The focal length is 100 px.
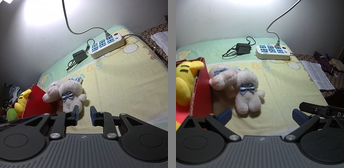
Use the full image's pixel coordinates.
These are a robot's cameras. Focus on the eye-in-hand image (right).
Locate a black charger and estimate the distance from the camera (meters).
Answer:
(243, 48), 0.428 meters

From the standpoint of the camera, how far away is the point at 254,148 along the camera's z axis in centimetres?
4.8

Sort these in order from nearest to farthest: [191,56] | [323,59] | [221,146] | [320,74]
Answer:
1. [221,146]
2. [191,56]
3. [320,74]
4. [323,59]

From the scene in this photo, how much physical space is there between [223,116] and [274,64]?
14.21 inches

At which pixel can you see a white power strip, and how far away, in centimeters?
(272, 52), 43.9 centimeters

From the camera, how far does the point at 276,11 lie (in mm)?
490

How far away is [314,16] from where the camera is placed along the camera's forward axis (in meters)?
0.532

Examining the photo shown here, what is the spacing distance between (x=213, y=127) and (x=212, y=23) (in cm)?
62.4

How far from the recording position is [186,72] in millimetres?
136

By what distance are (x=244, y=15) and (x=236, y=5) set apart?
0.295 feet

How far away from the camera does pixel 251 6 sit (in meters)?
0.443

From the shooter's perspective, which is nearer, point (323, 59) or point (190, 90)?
point (190, 90)

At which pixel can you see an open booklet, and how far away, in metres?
(317, 76), 0.609 metres

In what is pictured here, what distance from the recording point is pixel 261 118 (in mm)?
257

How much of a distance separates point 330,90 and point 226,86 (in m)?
0.665

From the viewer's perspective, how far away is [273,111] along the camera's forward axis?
0.276m

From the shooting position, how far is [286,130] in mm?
237

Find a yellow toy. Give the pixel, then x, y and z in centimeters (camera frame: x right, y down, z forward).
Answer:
(183, 82), at (-11.8, -0.3, 11.5)

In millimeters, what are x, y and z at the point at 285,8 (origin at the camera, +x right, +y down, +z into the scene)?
(165, -507, 479)

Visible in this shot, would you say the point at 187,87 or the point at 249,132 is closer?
the point at 187,87

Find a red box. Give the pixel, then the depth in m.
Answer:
[203, 90], 0.184 m

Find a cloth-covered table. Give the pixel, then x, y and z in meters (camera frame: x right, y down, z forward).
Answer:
(285, 90), at (0.093, 0.023, 0.336)

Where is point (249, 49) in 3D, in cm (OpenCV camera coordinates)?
(-5.0, -16.7, 45.4)
